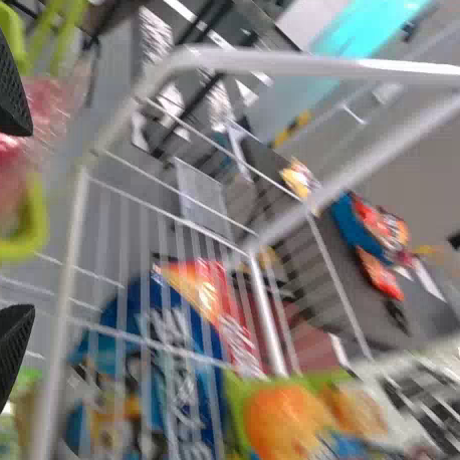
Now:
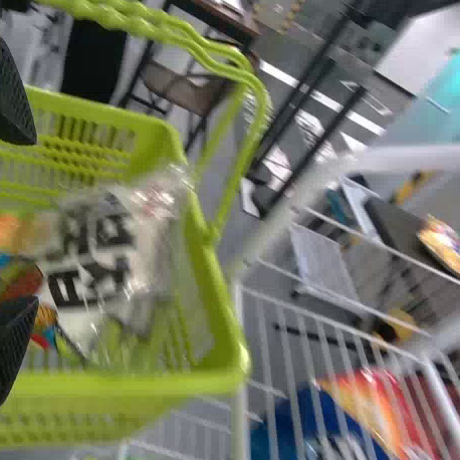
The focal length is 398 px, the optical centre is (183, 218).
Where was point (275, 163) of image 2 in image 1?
[169, 100]
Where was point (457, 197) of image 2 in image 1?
[319, 146]
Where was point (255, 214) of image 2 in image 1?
[145, 149]
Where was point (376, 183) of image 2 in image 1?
[259, 130]
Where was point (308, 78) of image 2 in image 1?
[206, 15]
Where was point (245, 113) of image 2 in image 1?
[144, 45]
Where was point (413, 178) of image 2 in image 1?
[289, 127]
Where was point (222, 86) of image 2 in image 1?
[114, 6]
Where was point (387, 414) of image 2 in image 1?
[208, 291]
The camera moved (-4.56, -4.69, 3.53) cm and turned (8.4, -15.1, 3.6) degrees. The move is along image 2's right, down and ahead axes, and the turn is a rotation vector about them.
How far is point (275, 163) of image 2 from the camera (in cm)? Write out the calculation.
Same point in image 1: (169, 100)
Lens distortion: small
Without the rotation = (169, 100) rotated by (-8.4, 15.1, -3.6) degrees = (269, 157)
Shift in x = 269 − 275 = -6 px, too small to triangulate
Estimated depth ≈ 295.1 cm
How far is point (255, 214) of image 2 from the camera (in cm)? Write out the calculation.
Same point in image 1: (145, 149)
Lens distortion: small
Without the rotation = (145, 149) rotated by (-8.4, 15.1, -3.6) degrees = (248, 207)
Shift in x = 248 − 255 = -7 px, too small to triangulate
Estimated depth ≈ 237.3 cm
